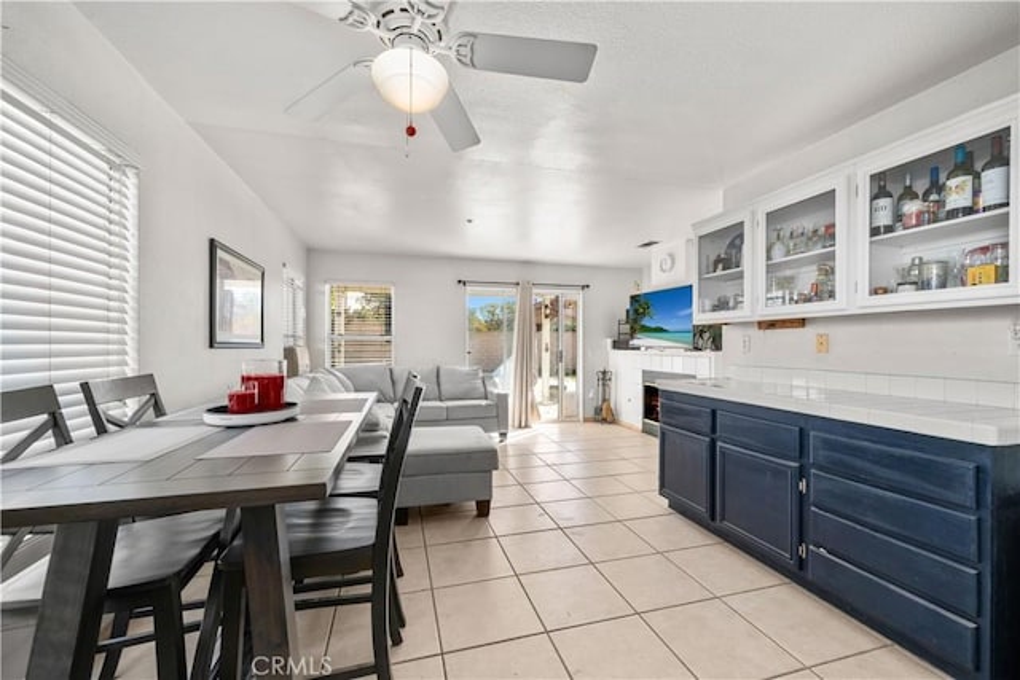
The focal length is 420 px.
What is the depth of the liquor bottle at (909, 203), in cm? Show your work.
Edges: (910, 173), (898, 230)
Real size ≈ 26.9 cm
Size in pixels = √((910 − 898)² + (230 − 173)²) = 58 px
Depth = focal length × real size ÷ size in pixels = 420 × 26.9 ÷ 58 = 194.8 cm
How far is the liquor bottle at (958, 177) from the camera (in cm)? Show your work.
Edges: (958, 145), (958, 217)
Real size ≈ 30.6 cm
Size in pixels = 217 − 145 = 72 px
Depth = focal length × real size ÷ size in pixels = 420 × 30.6 ÷ 72 = 178.5 cm
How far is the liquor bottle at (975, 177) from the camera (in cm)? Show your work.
Edges: (971, 149), (978, 212)
Real size ≈ 25.9 cm
Size in pixels = √((978 − 971)² + (212 − 149)²) = 63 px
Depth = focal length × real size ÷ size in pixels = 420 × 25.9 ÷ 63 = 172.7 cm
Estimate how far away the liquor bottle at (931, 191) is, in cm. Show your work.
Edges: (932, 166), (932, 222)
Real size ≈ 25.5 cm
Size in pixels = 222 − 166 = 56 px
Depth = focal length × real size ÷ size in pixels = 420 × 25.5 ÷ 56 = 191.2 cm
